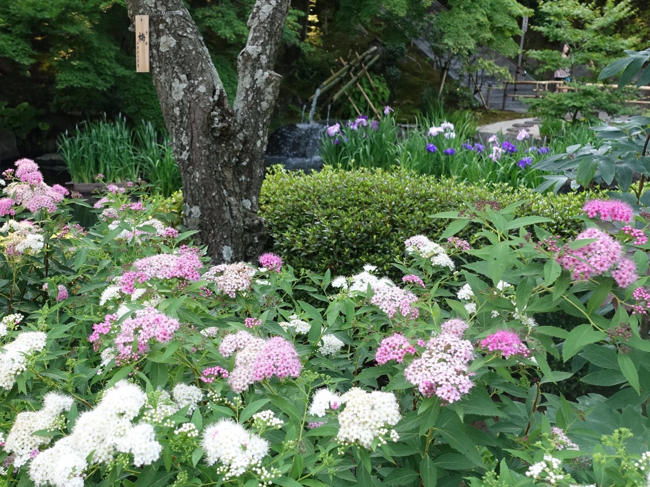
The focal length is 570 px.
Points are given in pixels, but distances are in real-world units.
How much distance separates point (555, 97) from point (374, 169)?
4132 mm

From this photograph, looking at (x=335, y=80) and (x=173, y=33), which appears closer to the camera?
(x=173, y=33)

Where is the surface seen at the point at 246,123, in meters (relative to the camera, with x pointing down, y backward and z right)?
(-0.63, -3.02, -0.42)

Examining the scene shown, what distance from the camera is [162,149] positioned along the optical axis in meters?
5.92

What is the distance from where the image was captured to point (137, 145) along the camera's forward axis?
7023 millimetres

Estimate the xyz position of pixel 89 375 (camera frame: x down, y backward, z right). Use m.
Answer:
(0.31, -1.29, -0.55)

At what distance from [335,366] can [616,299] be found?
65cm

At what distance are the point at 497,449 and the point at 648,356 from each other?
442 millimetres

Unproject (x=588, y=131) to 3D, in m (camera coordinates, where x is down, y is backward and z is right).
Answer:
(-1.07, -5.68, 2.52)

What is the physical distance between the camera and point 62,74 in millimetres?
6537

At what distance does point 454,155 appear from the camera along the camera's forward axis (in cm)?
467

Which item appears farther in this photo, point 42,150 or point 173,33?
point 42,150

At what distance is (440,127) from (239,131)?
249 centimetres

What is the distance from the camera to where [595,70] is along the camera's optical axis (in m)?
8.60

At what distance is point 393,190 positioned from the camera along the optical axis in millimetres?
3343

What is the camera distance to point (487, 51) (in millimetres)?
12822

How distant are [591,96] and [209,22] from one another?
4.85 m

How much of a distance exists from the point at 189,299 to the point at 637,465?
982mm

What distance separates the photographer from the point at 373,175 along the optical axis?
3.71 meters

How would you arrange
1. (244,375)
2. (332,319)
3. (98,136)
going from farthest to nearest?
(98,136), (332,319), (244,375)

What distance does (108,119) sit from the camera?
7.72m

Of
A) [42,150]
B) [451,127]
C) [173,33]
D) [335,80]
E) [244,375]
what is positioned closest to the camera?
[244,375]

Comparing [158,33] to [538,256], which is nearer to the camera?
[538,256]
